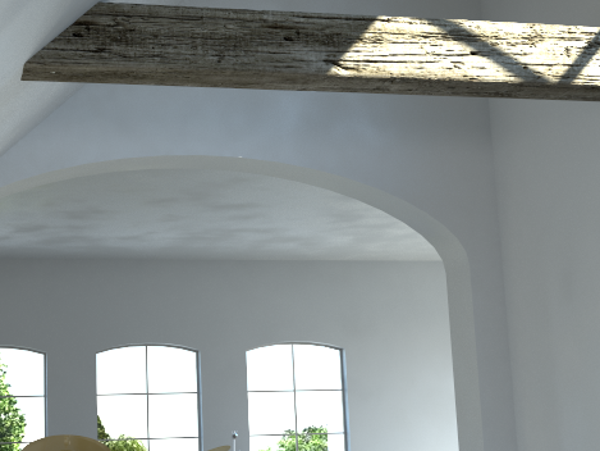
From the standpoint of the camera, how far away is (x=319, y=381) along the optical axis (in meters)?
10.7

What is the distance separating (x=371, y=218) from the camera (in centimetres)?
877

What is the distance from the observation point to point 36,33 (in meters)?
3.51

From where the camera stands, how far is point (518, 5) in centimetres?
541

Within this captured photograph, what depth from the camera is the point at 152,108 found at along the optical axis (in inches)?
203

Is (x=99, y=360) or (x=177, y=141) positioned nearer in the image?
(x=177, y=141)

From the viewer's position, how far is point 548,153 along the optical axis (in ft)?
16.9

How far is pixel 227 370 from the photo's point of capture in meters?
10.3

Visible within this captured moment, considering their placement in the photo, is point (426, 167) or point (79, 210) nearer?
point (426, 167)

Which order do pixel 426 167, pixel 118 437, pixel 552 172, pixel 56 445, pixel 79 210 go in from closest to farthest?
pixel 552 172
pixel 426 167
pixel 56 445
pixel 79 210
pixel 118 437

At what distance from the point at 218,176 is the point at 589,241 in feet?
9.34

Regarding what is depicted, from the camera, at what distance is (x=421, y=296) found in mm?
11029

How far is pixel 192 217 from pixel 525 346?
3.60m

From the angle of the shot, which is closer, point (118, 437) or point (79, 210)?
point (79, 210)

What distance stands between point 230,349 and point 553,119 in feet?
18.9

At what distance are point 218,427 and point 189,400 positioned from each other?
1.16ft

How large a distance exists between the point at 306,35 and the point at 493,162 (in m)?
1.84

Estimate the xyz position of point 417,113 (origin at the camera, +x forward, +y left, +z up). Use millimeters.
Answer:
(5548, -561, 539)

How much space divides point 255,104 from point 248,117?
72mm

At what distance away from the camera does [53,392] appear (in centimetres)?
979

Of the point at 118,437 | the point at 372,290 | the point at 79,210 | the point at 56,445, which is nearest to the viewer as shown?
the point at 56,445

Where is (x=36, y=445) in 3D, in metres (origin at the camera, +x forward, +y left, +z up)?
(7.18, 1.69, -1.41)

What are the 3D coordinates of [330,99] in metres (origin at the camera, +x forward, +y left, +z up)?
(5.42, -0.14, 0.60)
